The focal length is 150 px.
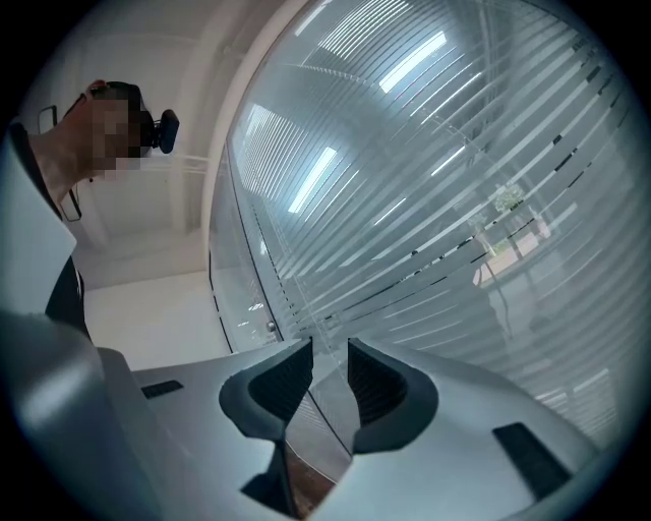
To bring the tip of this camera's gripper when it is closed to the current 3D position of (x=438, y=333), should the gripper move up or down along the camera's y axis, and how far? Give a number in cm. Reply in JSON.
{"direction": "down", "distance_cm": 3.7}

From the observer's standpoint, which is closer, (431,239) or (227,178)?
(431,239)

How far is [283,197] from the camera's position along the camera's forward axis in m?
0.340

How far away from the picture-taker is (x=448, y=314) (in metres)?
0.144

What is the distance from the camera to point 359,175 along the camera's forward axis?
207 mm

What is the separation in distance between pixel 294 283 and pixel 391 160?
0.293 metres

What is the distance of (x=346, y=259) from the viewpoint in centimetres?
24.0

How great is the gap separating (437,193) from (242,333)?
36.72 inches

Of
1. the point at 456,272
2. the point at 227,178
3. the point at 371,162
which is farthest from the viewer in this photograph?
the point at 227,178

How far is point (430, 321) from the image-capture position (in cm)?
15.8

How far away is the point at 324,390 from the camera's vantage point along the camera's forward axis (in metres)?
0.303

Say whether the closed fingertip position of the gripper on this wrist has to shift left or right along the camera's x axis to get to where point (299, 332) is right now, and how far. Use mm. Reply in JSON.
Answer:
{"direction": "left", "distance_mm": 59}

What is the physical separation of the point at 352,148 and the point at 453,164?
146 millimetres

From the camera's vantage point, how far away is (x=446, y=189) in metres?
0.135

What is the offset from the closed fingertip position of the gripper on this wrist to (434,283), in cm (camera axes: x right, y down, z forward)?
(13.0, -2.5, 4.8)

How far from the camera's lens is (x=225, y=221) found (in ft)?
2.304

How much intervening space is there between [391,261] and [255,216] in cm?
41.6

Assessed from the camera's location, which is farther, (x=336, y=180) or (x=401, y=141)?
(x=336, y=180)

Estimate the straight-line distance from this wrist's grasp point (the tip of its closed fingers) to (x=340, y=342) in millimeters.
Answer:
188

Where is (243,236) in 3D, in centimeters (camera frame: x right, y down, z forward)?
(-29.3, -7.8, 49.5)

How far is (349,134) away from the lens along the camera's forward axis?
0.674ft

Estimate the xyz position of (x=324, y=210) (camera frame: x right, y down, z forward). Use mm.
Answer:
(-4, -85, 261)

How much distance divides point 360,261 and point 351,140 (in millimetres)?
190

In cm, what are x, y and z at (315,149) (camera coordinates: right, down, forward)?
(-2.2, -21.0, 25.7)

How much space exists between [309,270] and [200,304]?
2132 millimetres

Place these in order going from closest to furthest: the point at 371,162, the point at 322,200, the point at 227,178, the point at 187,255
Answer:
the point at 371,162
the point at 322,200
the point at 227,178
the point at 187,255

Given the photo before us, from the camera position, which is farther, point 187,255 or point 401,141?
point 187,255
